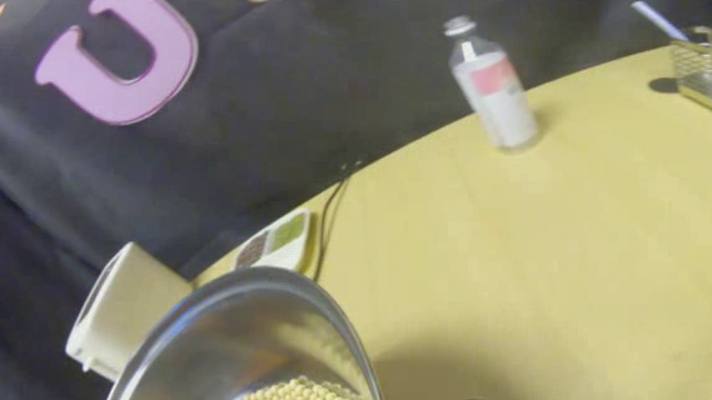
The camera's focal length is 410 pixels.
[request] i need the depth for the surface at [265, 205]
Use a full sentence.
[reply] The distance between the lens and the surface at [265, 205] is 672 mm.
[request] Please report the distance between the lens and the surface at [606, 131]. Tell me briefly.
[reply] The depth of the surface at [606, 131] is 392 mm.
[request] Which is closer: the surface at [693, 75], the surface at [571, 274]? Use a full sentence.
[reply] Of the two, the surface at [693, 75] and the surface at [571, 274], the one nearest the camera is the surface at [571, 274].
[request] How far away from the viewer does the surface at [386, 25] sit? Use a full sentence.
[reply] The surface at [386, 25] appears at a camera distance of 526 mm.
